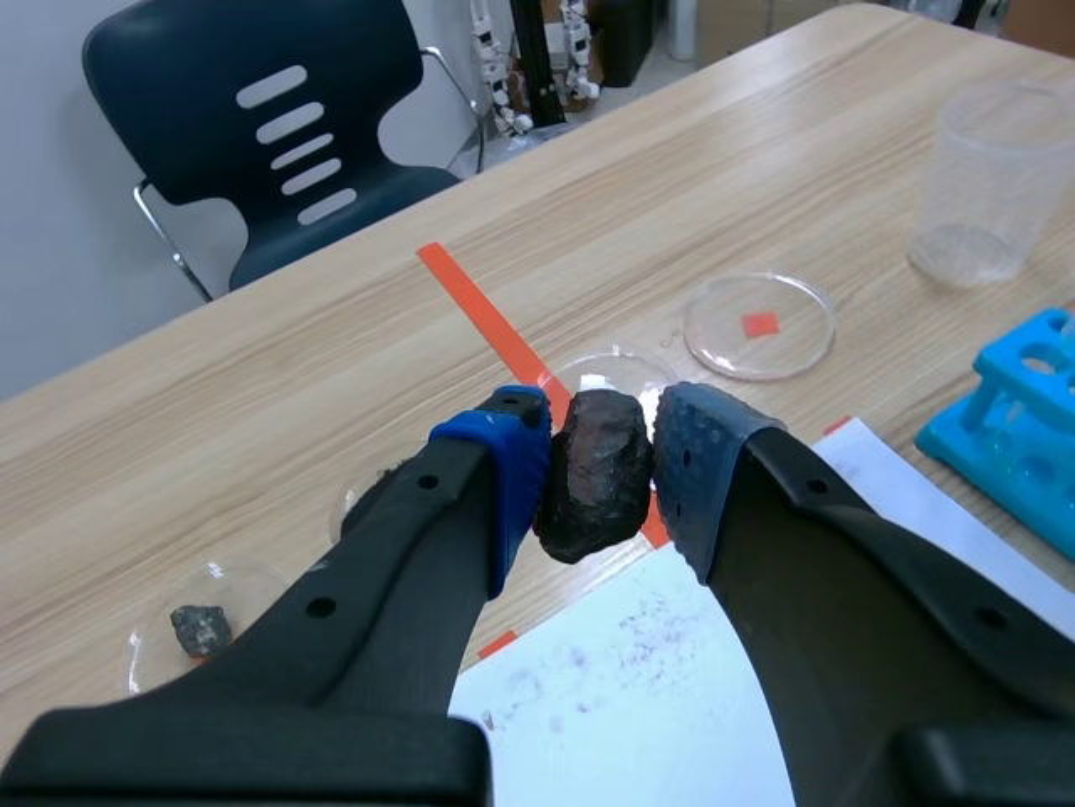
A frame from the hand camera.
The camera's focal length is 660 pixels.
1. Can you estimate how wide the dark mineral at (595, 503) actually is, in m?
0.021 m.
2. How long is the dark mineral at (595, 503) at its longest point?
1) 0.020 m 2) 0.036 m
2
